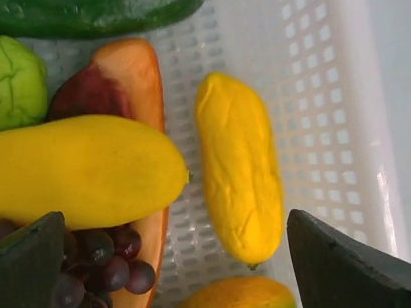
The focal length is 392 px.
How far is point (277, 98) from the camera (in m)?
0.239
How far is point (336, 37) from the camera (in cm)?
18.4
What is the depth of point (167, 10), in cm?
23.9
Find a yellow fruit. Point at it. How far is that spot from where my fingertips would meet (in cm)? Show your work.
Where the fingertips would meet: pixel (175, 219), depth ≈ 14.9 cm
Yellow fruit: pixel (239, 165), depth ≈ 23.1 cm
Ahead = object depth − fingertip depth = 23.1 − 14.9 = 8.2 cm
Right of the fingertips ≈ 3.7 cm
Down from the fingertips ≈ -2.2 cm
Distance = √(ahead² + right² + down²) = √(8.2² + 3.7² + (-2.2)²) = 9.3 cm
